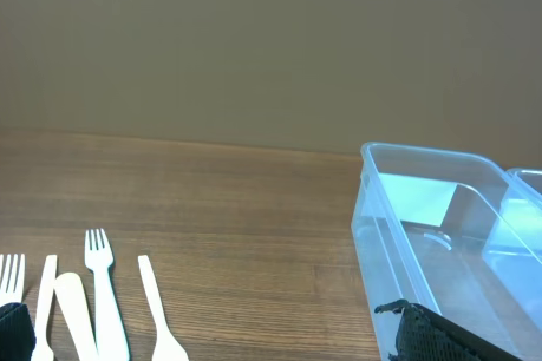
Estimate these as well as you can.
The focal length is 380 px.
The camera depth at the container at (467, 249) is 413mm.
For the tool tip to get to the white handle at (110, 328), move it 81mm to the left, 154mm down and 143mm forward.
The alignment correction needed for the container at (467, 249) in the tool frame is 272mm to the right and 171mm down.
